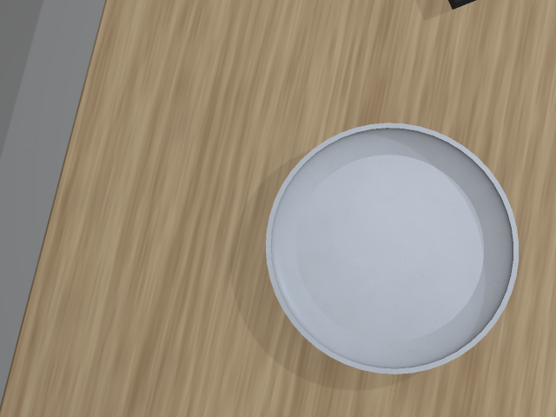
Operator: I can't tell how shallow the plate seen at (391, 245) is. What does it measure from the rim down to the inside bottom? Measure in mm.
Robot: 9
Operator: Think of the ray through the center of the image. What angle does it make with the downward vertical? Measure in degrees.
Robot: 8
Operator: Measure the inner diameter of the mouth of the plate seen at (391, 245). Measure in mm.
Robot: 144
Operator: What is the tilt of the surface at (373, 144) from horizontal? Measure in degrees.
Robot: 20
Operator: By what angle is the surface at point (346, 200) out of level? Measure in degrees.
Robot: 0
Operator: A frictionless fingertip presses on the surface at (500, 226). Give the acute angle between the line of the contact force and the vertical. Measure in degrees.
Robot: 28
